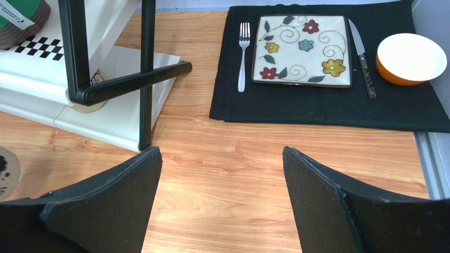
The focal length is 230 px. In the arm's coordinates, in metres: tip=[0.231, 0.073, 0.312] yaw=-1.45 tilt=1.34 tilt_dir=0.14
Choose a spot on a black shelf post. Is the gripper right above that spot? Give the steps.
Black shelf post: pixel (86, 95)
Spot straight below the gripper: (241, 206)
Offset right in the image ≈ -0.181 m
Offset up in the image ≈ 0.111 m
Image right, in the arm's axes = (cos(yaw), sin(yaw)) = (cos(-1.45), sin(-1.45)) = (0.121, -0.993)
Image up, in the arm's axes = (-sin(yaw), cos(yaw)) = (0.993, 0.121)
Move = offset right × image right + offset up × image up = -0.181 × (0.121, -0.993) + 0.111 × (0.993, 0.121) = (0.088, 0.193) m
New position = tip + move = (0.231, 0.073) + (0.088, 0.193) = (0.319, 0.266) m
Distance to move = √(0.088² + 0.193²) = 0.212 m
Lined up (within 0.02 m)? 0.212 ≥ 0.02, so no
